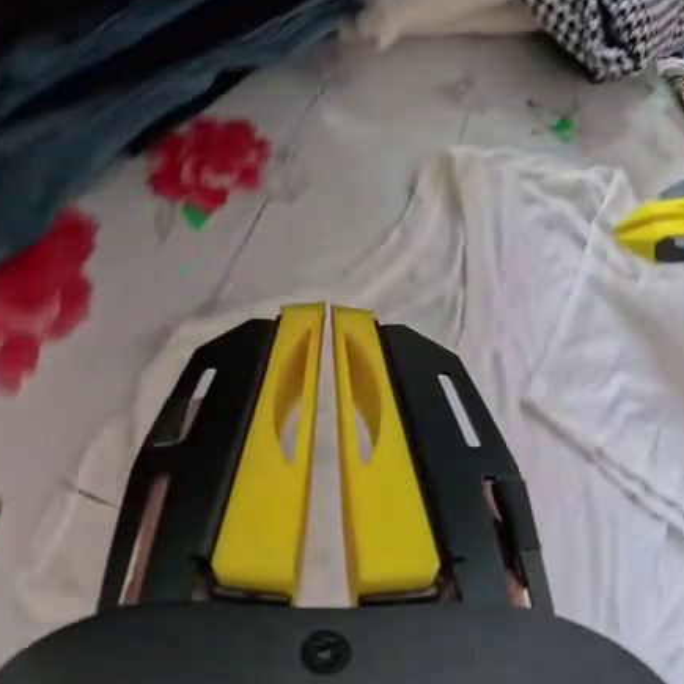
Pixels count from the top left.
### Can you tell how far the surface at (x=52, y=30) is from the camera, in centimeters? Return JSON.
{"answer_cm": 13.2}

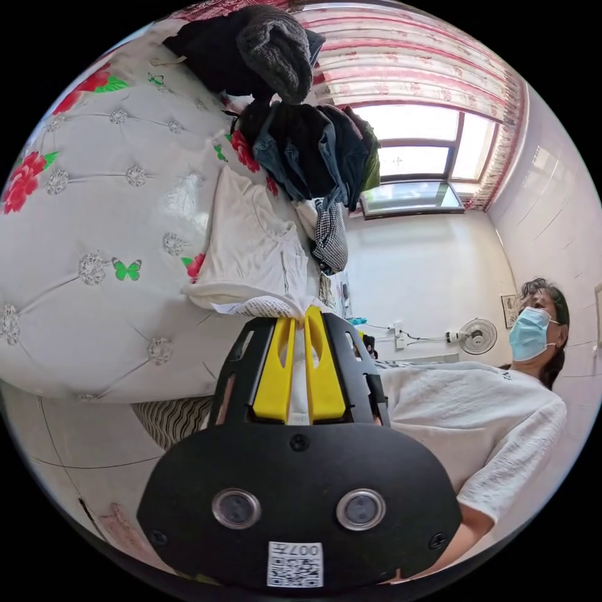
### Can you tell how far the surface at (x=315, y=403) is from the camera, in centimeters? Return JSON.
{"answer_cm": 6.4}

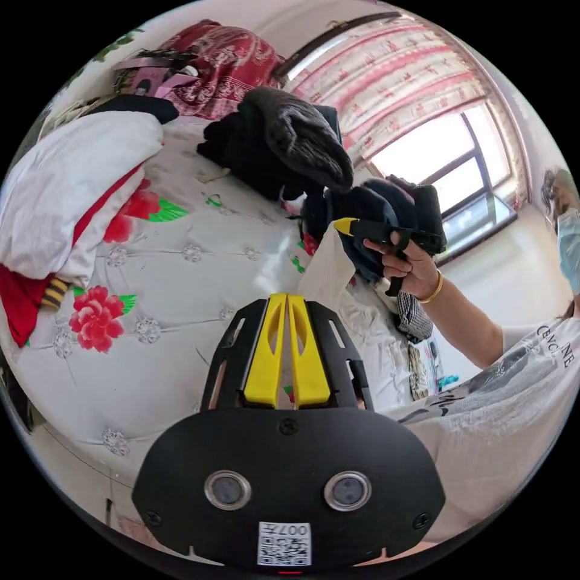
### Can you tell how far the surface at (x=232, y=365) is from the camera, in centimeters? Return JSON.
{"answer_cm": 7.1}

